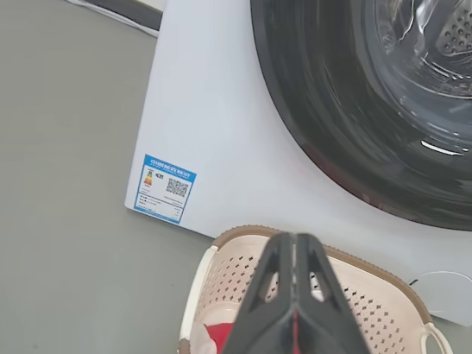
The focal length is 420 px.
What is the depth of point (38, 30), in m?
0.819
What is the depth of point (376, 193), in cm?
47.7
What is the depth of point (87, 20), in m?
0.909
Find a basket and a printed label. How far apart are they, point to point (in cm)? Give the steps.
Basket: pixel (387, 306), depth ≈ 55.2 cm
Printed label: pixel (165, 180), depth ≈ 54.3 cm
Gap in the image plane ≈ 33.3 cm
Depth gap = 55.2 - 54.3 = 0.9 cm
Total distance = √(gap in the image plane² + depth gap²) = √(33.3² + 0.9²) = 33.3 cm
